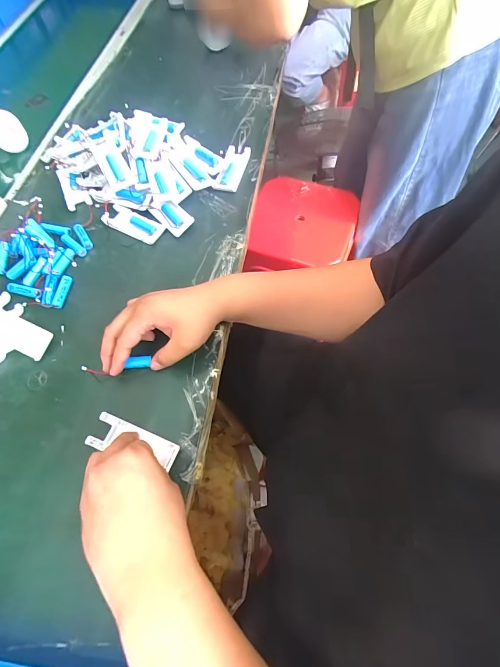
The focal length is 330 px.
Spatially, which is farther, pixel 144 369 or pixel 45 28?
pixel 45 28

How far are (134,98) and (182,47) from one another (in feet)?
0.855

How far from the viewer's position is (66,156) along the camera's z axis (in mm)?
564

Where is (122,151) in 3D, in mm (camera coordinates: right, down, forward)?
(-207, -293, 526)

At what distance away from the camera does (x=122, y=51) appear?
0.771 metres

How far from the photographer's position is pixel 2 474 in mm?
372

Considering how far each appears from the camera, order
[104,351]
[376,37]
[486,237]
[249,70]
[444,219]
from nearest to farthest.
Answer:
[486,237], [444,219], [104,351], [376,37], [249,70]

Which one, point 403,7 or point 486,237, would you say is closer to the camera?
point 486,237

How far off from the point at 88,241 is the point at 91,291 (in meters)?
0.084

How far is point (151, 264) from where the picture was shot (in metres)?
0.484

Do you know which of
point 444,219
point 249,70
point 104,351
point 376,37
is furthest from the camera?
point 249,70

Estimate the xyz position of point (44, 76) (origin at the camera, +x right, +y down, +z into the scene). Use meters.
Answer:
(-0.612, -0.767, 0.970)

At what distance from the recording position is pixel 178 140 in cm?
56.6

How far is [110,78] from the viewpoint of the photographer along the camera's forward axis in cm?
72.0

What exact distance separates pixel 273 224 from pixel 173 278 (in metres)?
0.467

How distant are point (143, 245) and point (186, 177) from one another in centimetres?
14.0

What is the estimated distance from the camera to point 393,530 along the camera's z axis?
21.2cm

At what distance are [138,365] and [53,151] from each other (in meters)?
0.451

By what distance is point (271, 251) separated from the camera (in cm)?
83.7

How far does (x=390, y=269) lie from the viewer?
15.54 inches

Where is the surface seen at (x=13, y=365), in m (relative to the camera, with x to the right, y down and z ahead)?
(-0.308, 0.042, 0.424)

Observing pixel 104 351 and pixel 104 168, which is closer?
pixel 104 351

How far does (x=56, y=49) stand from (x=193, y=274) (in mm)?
1106
